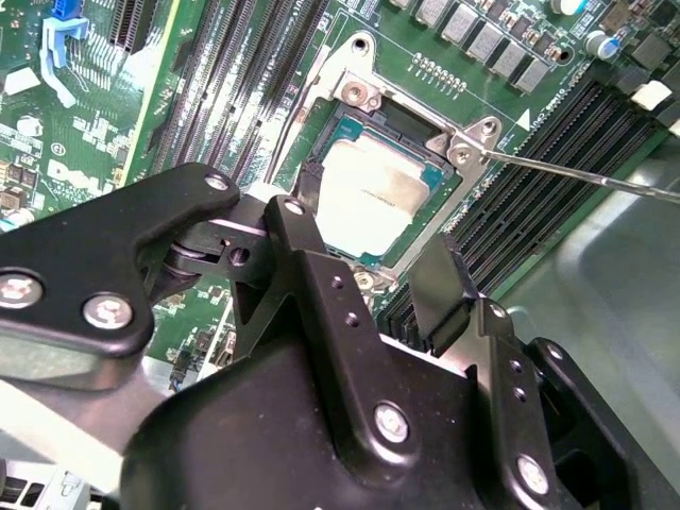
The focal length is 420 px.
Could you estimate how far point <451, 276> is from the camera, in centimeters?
Looking through the camera, point <451, 276> is about 13.2 centimeters away.
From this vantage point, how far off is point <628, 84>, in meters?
From the viewpoint of this photo, point <628, 84> is 0.130 meters away.
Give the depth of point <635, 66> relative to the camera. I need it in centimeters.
The z-distance from the camera to point <635, 66> is 14.0 centimeters.
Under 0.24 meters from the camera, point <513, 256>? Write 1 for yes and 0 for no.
1
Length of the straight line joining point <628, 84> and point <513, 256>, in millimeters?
distance from point <628, 84> to point <513, 256> is roughly 81 millimeters
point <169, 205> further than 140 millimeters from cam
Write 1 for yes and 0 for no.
0
